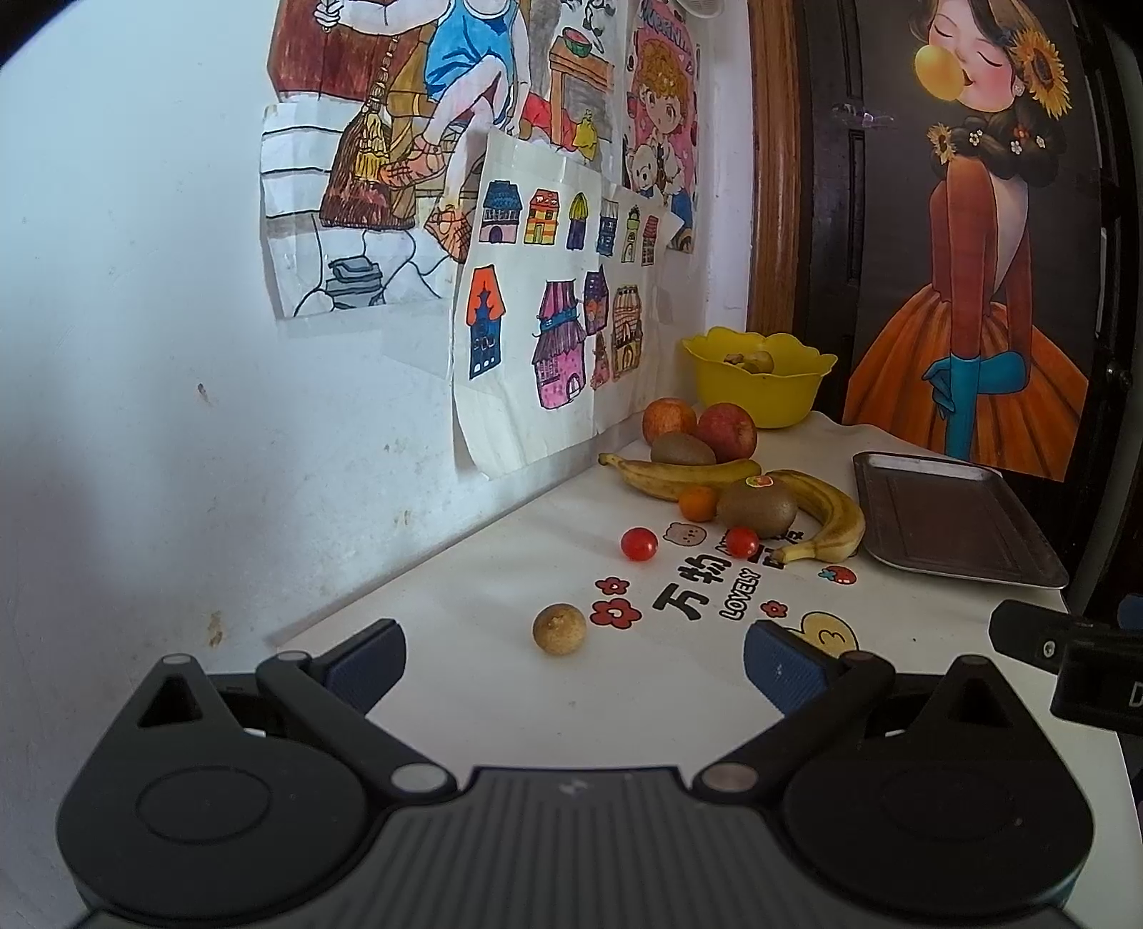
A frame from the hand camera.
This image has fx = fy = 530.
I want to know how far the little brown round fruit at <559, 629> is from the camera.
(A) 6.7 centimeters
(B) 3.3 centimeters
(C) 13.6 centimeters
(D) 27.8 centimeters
D
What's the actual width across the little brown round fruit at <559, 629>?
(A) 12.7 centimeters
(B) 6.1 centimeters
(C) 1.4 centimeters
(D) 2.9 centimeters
D
